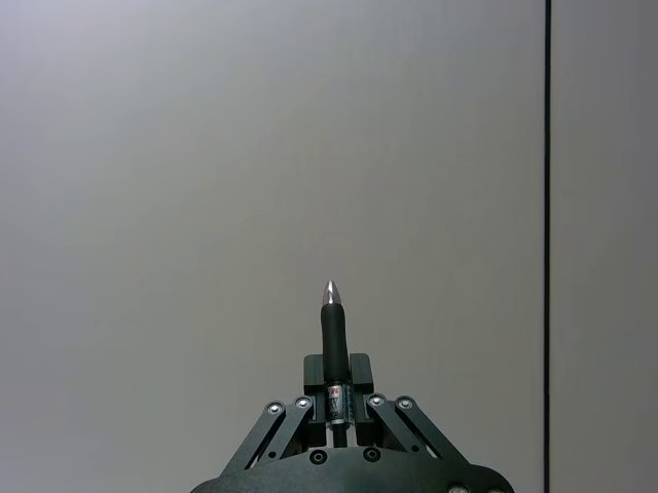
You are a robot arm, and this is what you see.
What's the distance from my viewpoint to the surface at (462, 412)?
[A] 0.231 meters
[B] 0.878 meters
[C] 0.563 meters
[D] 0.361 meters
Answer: D
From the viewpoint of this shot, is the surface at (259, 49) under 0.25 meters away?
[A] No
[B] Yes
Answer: A
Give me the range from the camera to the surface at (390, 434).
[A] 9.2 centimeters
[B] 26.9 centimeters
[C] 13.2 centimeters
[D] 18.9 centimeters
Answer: C
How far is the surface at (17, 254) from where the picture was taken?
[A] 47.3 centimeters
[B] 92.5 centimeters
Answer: A
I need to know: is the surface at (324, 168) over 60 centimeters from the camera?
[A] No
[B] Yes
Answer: A
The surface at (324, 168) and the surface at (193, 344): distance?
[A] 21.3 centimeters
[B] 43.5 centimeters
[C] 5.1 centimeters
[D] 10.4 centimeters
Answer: A
